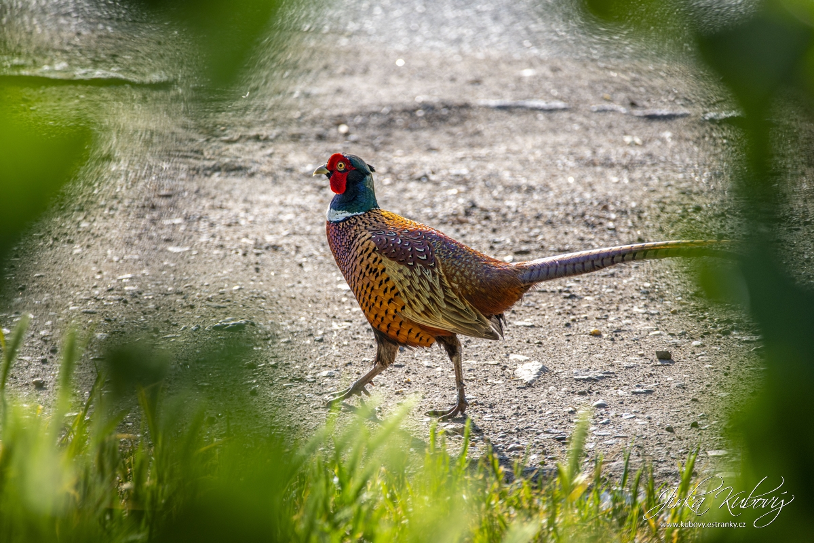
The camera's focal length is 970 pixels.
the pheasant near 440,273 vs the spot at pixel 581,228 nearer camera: The pheasant near 440,273.
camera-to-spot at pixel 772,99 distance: 86.2 centimetres.
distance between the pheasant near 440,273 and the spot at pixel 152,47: 107.3 centimetres.
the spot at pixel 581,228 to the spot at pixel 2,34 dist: 201.2 centimetres.
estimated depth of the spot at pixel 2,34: 84.0 centimetres.
